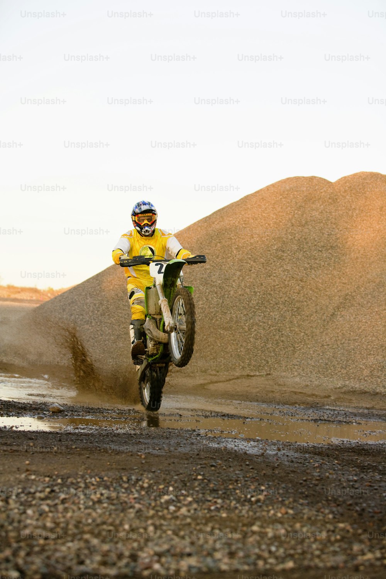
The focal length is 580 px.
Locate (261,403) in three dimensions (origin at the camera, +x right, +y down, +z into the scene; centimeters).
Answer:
(194, 324, 1647)

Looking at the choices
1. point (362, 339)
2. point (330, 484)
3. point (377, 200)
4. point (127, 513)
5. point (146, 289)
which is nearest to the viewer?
point (127, 513)

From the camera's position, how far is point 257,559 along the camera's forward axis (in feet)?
12.2

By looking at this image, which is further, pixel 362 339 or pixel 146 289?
pixel 362 339

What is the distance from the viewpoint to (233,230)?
33.4 metres

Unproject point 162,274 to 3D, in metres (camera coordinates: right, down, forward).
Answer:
(-0.54, -0.26, 10.22)

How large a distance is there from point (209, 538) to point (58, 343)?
21.9m

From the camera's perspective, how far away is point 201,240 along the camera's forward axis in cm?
3262

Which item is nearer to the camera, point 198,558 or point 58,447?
point 198,558

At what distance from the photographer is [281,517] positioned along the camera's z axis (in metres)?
4.52

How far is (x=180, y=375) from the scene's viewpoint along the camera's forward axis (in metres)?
22.3

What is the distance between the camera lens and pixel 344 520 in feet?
14.9

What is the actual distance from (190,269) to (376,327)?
9.85 metres

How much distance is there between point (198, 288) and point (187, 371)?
638 centimetres

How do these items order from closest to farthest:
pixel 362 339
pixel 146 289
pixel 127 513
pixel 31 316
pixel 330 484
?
pixel 127 513, pixel 330 484, pixel 146 289, pixel 362 339, pixel 31 316

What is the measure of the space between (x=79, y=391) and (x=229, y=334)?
10061mm

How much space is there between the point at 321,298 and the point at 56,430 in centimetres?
2157

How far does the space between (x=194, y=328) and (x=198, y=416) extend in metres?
3.24

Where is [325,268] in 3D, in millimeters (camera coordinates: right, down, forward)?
(6951, -1120, 30234)

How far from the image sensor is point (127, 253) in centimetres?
1132

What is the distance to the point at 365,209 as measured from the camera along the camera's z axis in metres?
35.2

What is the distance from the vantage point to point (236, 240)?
32.3 metres

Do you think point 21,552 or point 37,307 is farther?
point 37,307
